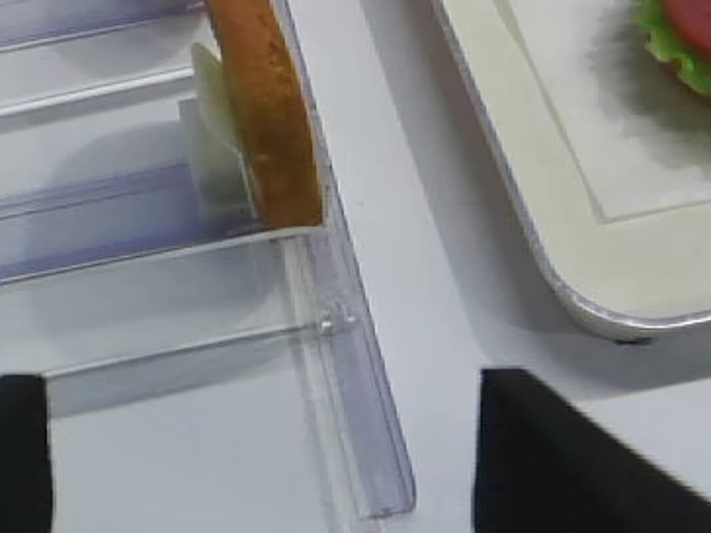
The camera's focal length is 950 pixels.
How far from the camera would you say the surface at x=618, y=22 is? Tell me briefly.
It's about 14.9 in away.
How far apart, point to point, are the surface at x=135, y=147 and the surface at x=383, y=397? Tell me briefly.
Just about 5.4 in.
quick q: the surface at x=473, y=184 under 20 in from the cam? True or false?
True
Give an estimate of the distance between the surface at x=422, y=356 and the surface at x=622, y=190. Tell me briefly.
About 3.6 in apart.
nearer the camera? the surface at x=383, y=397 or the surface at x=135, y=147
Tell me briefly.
It looks like the surface at x=383, y=397 is nearer.
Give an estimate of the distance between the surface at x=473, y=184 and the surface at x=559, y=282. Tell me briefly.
I'd say 2.3 in.
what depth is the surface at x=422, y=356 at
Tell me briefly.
Close to 12.2 in.
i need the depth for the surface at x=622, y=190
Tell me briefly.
Depth: 13.3 in.
